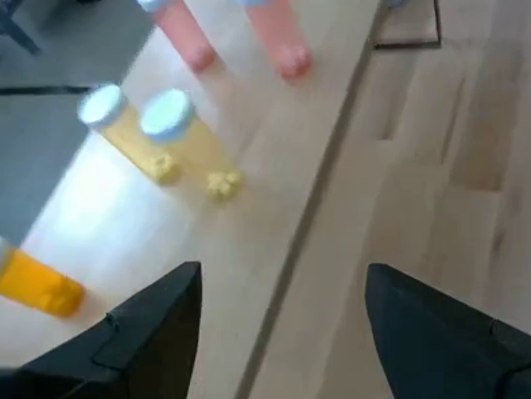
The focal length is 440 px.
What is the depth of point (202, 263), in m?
0.220
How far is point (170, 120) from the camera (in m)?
0.193
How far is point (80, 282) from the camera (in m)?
0.252
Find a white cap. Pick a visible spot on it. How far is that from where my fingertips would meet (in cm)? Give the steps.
Where the fingertips would meet: pixel (292, 284), depth ≈ 11.0 cm
White cap: pixel (170, 109), depth ≈ 19.6 cm
Forward = object depth − fingertip depth = 19.6 − 11.0 = 8.6 cm
Right of the fingertips ≈ -4.7 cm
Down from the fingertips ≈ -6.3 cm
Distance = √(forward² + right² + down²) = √(8.6² + (-4.7)² + (-6.3)²) = 11.7 cm
